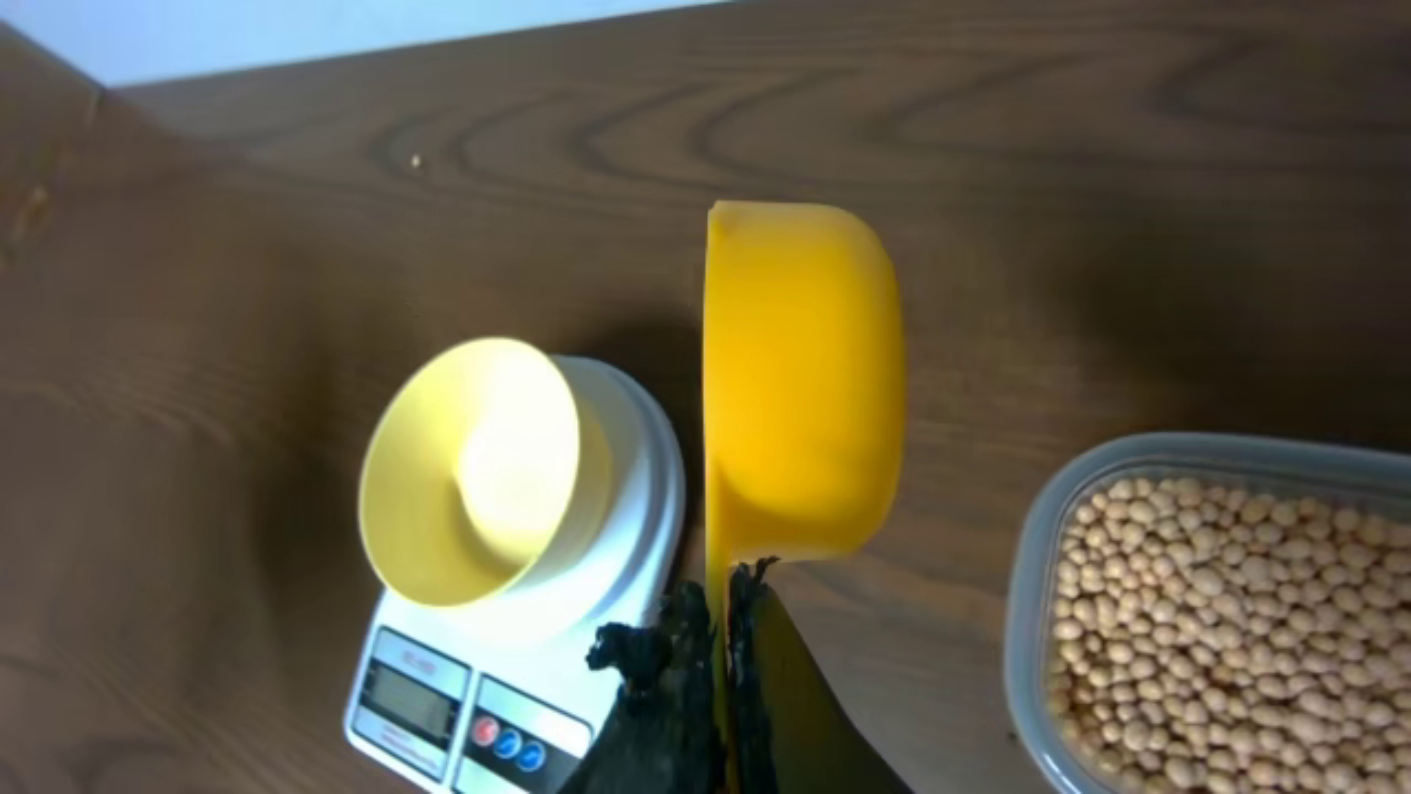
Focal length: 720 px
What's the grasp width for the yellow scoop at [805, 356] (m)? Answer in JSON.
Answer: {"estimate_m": 0.028}
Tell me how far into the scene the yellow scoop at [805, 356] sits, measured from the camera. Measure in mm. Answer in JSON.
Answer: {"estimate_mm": 96}
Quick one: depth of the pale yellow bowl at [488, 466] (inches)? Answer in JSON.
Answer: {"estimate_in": 13.6}
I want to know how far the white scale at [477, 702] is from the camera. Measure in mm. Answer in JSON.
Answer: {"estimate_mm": 336}
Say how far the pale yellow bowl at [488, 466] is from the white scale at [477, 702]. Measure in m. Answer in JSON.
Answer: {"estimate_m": 0.111}
